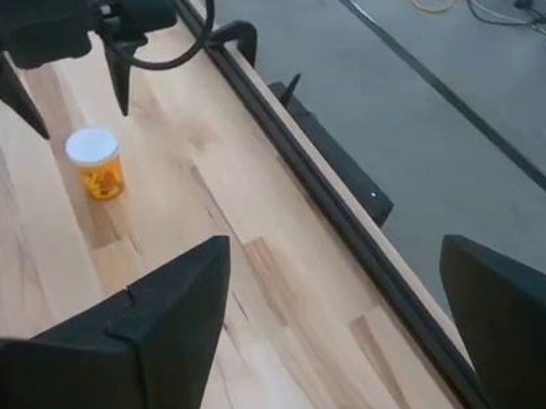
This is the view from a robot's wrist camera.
Operator: Starting from the middle of the photo, should the arm slide left or right to touch the white cap at pixel 93,142?
Robot: Left
Operator: If this photo were printed on thin paper and viewed from the back against a light, which side would the white cap at pixel 93,142 be on, right or left?
Robot: Right
